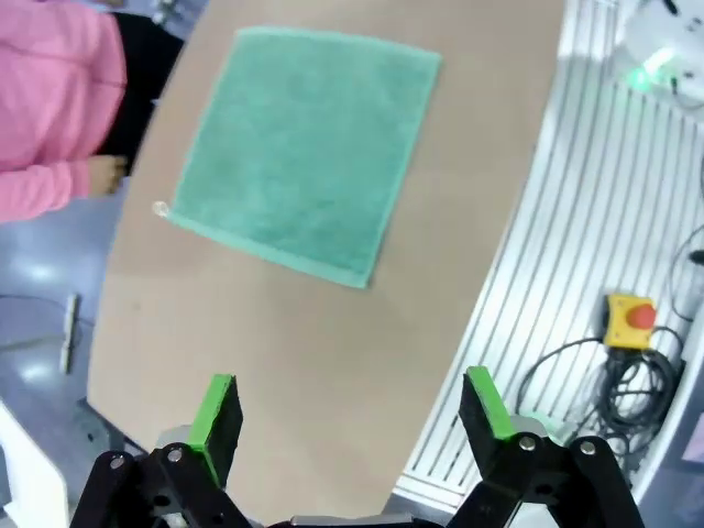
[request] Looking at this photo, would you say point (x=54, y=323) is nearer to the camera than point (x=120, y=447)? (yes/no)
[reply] no
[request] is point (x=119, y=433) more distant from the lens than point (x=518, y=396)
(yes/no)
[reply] yes
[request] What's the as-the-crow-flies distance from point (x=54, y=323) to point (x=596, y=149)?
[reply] 259.5 centimetres
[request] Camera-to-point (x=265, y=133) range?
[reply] 54.7 centimetres
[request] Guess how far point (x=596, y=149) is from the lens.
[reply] 55.3 centimetres
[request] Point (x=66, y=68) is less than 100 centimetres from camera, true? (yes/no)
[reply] yes
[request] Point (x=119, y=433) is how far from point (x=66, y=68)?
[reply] 134.5 centimetres
